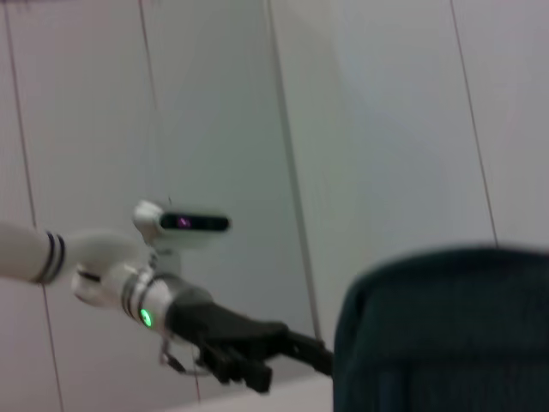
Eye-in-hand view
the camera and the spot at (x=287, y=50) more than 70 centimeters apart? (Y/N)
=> Y
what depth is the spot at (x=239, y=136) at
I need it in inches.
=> About 60.5 inches.
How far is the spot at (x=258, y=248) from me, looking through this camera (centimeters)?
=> Somewhere near 152.9 centimeters.
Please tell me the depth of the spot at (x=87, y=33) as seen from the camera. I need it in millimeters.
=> It's roughly 1528 millimeters from the lens.
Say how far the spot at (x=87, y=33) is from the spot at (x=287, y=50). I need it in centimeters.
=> I'd say 59.1 centimeters.
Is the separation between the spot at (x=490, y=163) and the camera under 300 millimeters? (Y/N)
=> N
